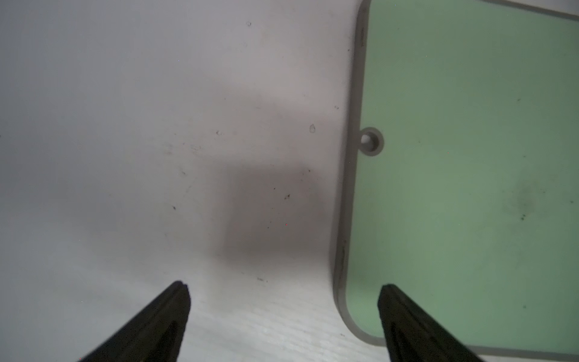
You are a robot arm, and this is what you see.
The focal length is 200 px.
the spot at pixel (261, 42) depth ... 5.6 inches
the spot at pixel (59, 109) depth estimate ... 5.1 inches
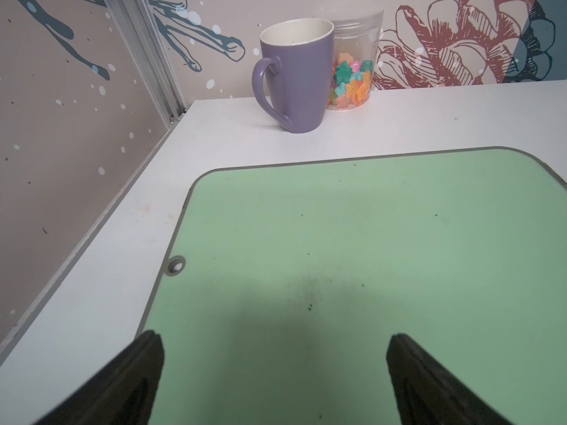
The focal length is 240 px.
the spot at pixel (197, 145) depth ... 13.5 inches
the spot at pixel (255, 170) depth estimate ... 11.3 inches
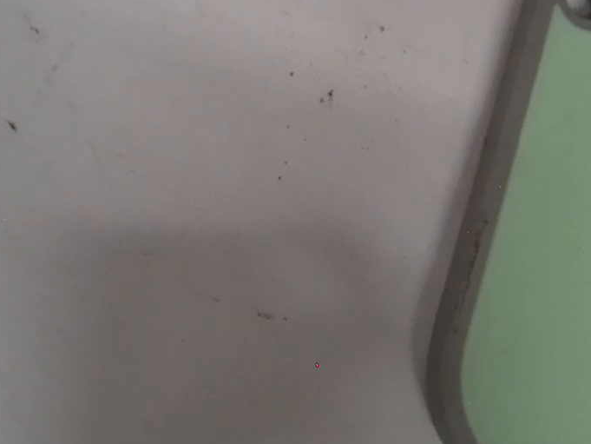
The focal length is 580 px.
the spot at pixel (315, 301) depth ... 5.4 inches
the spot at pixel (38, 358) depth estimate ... 5.1 inches
